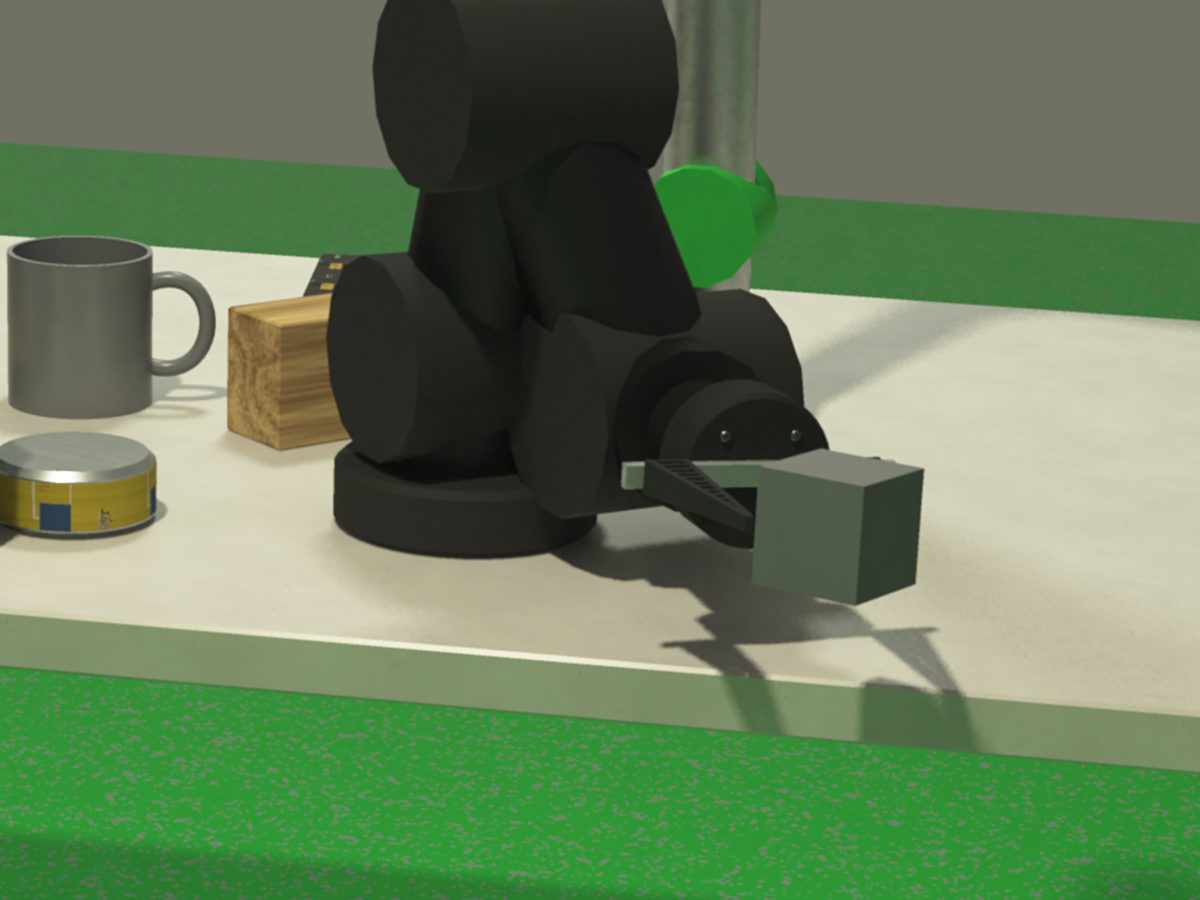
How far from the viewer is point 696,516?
4.829ft

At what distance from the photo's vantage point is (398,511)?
1.620 metres

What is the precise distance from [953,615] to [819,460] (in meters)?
0.211

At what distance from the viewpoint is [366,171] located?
6225mm

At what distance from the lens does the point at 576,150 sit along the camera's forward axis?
155.3 centimetres

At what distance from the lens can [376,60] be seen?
1.593 meters

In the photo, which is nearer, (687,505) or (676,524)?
(687,505)

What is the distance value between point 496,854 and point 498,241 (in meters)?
1.486

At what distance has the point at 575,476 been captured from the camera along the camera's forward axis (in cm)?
158.2

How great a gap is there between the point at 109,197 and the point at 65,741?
9.124ft

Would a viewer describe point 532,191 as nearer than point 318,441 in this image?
Yes

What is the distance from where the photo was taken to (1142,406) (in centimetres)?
197.7

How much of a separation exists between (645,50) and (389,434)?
23.4 cm

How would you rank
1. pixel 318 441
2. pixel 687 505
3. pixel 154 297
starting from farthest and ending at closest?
pixel 154 297
pixel 318 441
pixel 687 505

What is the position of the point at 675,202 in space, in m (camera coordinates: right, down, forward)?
(0.042, -0.137, 1.788)

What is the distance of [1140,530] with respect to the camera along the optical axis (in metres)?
1.719

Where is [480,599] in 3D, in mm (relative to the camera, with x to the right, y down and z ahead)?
(-58, 72, 1560)

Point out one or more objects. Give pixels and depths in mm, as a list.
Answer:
- block (837,526): 1349 mm
- mug (90,326): 1834 mm
